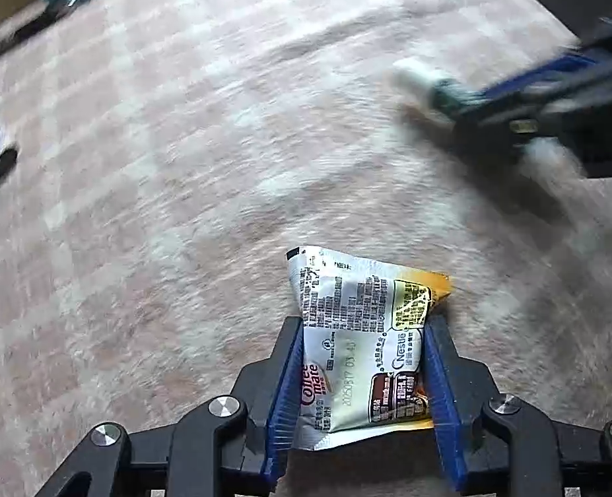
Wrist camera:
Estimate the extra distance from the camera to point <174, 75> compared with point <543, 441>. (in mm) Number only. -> 133
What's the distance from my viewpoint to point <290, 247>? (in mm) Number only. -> 156
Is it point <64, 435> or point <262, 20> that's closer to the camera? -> point <64, 435>
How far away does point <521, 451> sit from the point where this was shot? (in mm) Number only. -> 61
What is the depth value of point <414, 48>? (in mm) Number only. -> 193
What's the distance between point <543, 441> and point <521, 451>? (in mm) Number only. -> 6
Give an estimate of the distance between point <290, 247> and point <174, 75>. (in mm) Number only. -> 118
